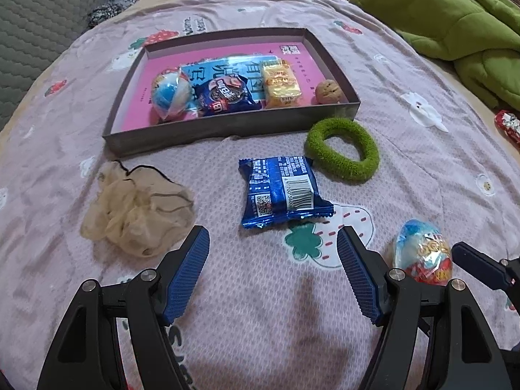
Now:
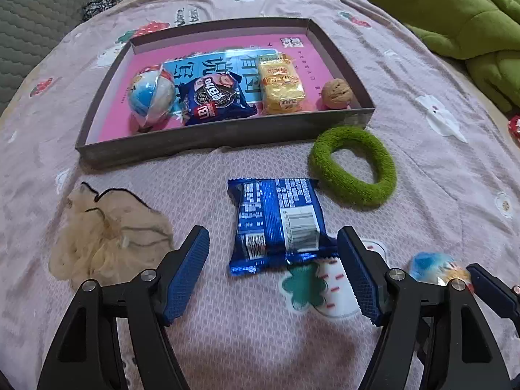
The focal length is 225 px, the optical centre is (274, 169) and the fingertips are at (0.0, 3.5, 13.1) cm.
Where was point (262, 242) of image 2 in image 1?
[269, 201]
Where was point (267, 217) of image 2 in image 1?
[272, 183]
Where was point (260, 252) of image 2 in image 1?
[266, 209]
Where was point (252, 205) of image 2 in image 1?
[260, 174]
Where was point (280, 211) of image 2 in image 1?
[282, 179]
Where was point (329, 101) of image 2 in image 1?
[322, 98]
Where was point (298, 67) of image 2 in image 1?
[296, 70]
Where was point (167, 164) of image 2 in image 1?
[186, 150]
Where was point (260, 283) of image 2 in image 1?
[267, 239]
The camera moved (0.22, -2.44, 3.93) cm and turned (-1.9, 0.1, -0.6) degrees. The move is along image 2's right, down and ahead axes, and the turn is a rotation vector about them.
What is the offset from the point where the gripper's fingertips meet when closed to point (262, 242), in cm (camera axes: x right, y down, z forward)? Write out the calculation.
Same point in image 1: (269, 201)
Lens distortion: small
Corrected for the turn = (269, 201) rotated by (1.9, -0.1, 0.6) degrees = (268, 193)
Shift in y = 193 - 242 = -49 px
Pixels from centre = 193 - 169 = 24 px
Depth = (focal length * move down - pixels from centre * move ahead) / shift = (225 * (-2.44) - 24 * 3.93) / (-49) = (-549 - 94.32) / (-49) = -643.32 / (-49) = 13.1 cm
Right of the camera = (x - centre x) * depth / focal length = (262 - 274) * 13.1 / 225 = -0.7 cm
Down from the camera = (y - centre y) * depth / focal length = (242 - 169) * 13.1 / 225 = 4.3 cm
From the fingertips = (right, down, depth) - fingertips = (-0.7, 4.3, 13.1) - (0.0, 3.5, 13.1) = (-0.7, 0.8, 0.0) cm
Between the fingers? yes
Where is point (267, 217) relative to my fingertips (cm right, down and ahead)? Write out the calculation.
Same point in image 1: (272, 183)
Lens distortion: small
Corrected for the turn = (272, 183) rotated by (1.9, -0.1, 0.6) degrees = (272, 175)
Shift in y = 175 - 217 = -42 px
Pixels from centre = 175 - 169 = 6 px
Depth = (focal length * move down - pixels from centre * move ahead) / shift = (225 * (-2.44) - 6 * 3.93) / (-42) = (-549 - 23.58) / (-42) = -572.58 / (-42) = 13.6 cm
Right of the camera = (x - centre x) * depth / focal length = (267 - 274) * 13.6 / 225 = -0.4 cm
Down from the camera = (y - centre y) * depth / focal length = (217 - 169) * 13.6 / 225 = 2.9 cm
From the fingertips = (right, down, depth) - fingertips = (-0.4, 2.9, 13.6) - (0.0, 3.5, 13.1) = (-0.4, -0.6, 0.5) cm
Between the fingers? maybe
